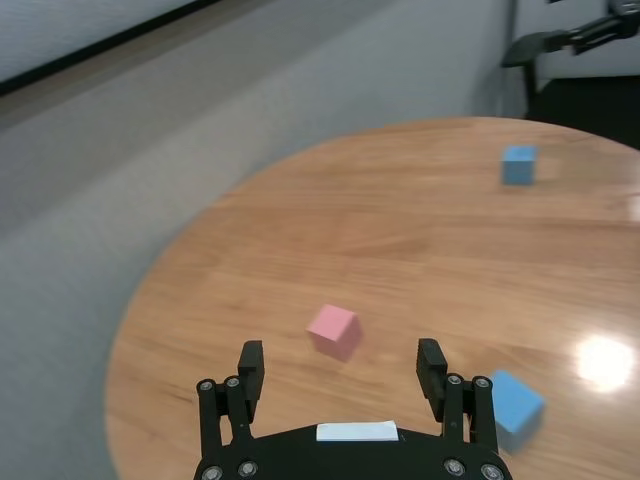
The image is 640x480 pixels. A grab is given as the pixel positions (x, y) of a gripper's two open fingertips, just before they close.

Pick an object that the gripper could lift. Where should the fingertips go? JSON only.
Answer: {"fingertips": [[320, 372], [360, 310]]}

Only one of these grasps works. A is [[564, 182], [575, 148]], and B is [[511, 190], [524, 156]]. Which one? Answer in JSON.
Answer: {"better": "B", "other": "misses"}

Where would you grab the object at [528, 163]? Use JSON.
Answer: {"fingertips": [[494, 172], [545, 172]]}

